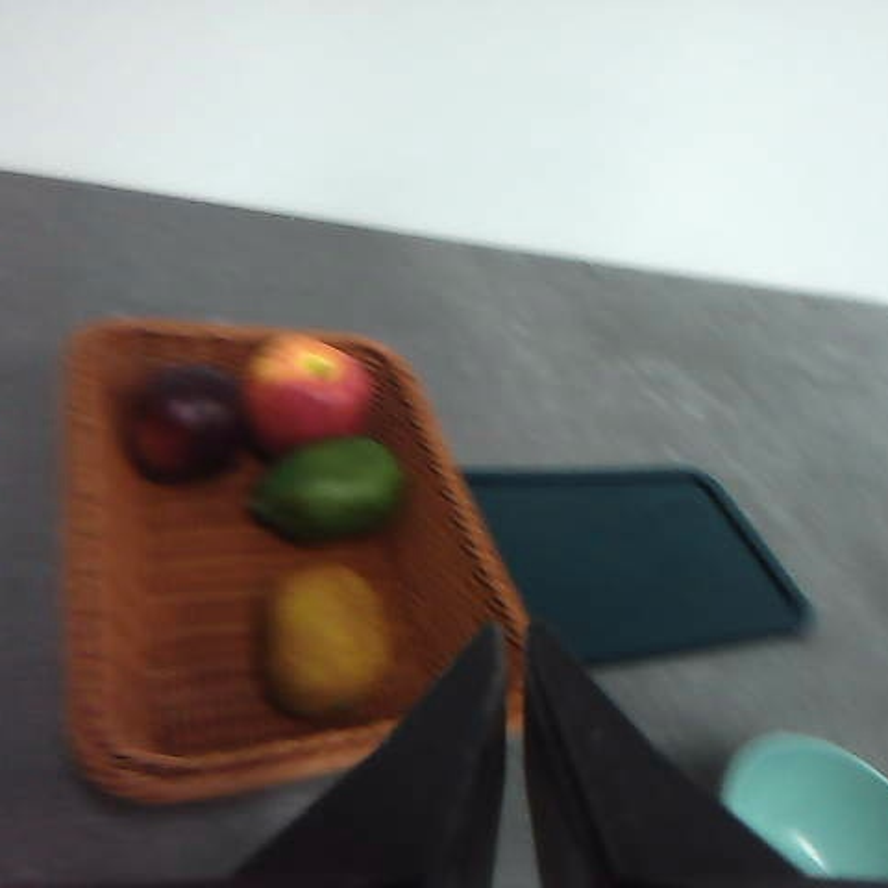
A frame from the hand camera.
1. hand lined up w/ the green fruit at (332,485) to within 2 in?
No
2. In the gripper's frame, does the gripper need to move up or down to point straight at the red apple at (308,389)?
Down
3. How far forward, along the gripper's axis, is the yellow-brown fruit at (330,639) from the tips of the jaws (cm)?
Approx. 21.1 cm
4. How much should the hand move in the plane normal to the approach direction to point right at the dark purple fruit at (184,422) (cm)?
Left 17.3 cm; down 7.1 cm
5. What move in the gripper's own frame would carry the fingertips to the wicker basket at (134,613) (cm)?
Left 17.6 cm; down 13.7 cm; forward 23.1 cm
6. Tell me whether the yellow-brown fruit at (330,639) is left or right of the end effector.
Left
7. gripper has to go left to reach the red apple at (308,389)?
Yes
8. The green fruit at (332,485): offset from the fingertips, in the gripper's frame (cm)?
Left 9.7 cm; down 10.3 cm; forward 30.1 cm
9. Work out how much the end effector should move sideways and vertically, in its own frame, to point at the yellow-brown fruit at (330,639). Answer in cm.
Left 8.2 cm; down 13.8 cm
